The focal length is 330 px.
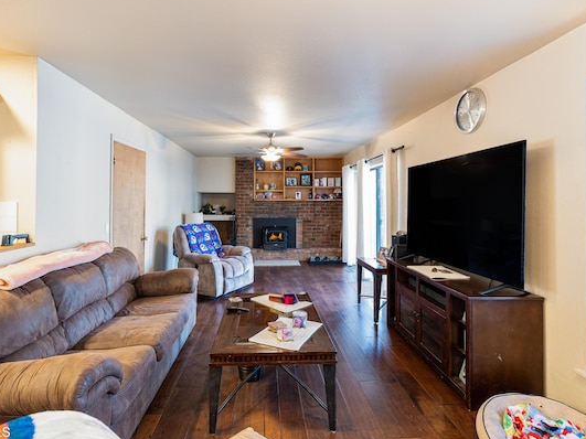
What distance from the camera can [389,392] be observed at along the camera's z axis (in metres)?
2.36

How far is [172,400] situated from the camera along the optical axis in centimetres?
216

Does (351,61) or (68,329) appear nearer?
(68,329)

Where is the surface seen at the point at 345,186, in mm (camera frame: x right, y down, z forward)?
(1102, -687, 6959)

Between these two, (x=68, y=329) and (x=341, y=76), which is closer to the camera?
(x=68, y=329)

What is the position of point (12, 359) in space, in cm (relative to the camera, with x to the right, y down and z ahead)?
(-142, 71, 158)

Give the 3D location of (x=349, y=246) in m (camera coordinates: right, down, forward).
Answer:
(1.18, 0.57, 6.99)

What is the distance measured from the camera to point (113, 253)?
9.61 feet

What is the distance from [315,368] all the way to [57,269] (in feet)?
6.70

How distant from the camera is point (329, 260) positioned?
7335 mm

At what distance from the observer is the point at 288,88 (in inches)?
117

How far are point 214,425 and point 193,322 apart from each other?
4.97 ft

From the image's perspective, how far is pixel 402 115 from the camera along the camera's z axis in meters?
3.97

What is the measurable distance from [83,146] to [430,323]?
3.42 metres

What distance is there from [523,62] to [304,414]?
9.36 feet

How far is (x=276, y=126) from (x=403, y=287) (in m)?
2.57

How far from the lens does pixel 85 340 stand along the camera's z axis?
2.12 m

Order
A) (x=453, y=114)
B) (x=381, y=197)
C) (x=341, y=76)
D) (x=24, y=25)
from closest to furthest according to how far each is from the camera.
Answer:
1. (x=24, y=25)
2. (x=341, y=76)
3. (x=453, y=114)
4. (x=381, y=197)

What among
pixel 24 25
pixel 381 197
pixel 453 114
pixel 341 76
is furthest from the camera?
pixel 381 197

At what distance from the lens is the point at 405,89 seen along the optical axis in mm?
3080

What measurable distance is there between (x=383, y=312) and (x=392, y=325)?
1.69 feet

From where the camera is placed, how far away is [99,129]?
3.21 metres

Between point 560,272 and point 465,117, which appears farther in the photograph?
point 465,117
